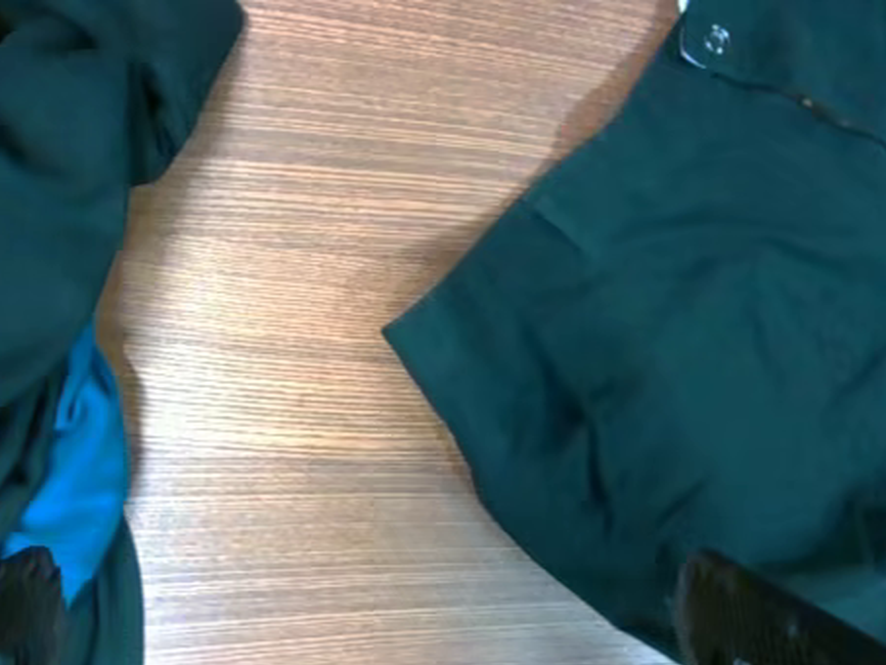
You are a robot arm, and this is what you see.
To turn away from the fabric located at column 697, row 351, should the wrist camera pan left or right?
left
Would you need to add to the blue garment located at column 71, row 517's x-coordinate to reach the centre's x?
yes
